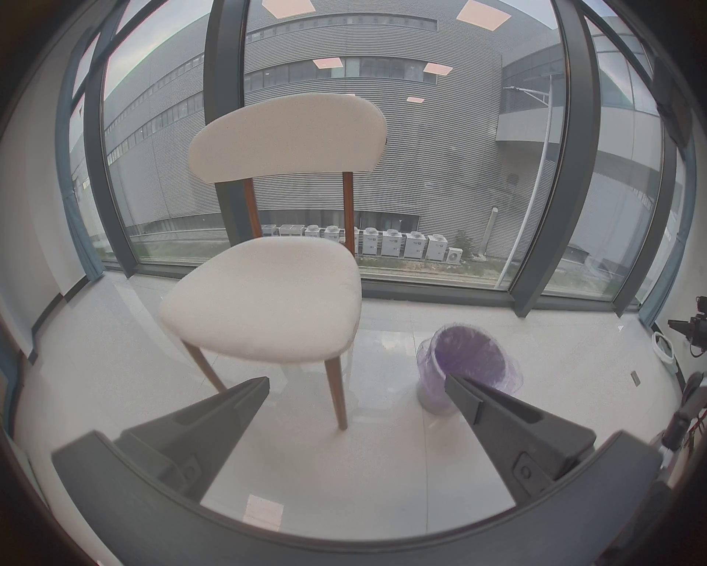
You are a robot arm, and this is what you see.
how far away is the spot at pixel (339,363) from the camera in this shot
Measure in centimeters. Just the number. 28.3
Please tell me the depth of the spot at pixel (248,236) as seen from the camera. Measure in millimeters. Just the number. 749
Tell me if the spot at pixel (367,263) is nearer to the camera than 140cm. yes
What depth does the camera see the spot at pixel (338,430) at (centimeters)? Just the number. 47.3
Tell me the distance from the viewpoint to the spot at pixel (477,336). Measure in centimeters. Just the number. 48.7
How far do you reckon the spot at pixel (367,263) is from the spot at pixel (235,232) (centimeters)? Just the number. 61.4
